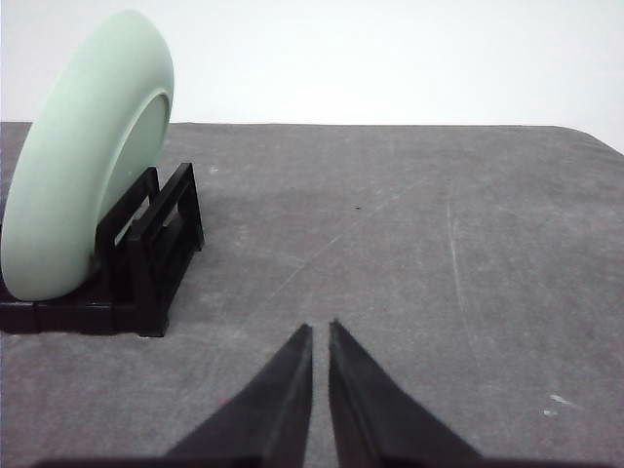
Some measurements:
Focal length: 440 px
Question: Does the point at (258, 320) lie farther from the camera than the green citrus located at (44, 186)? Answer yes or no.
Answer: I don't see any green citrus in this image.

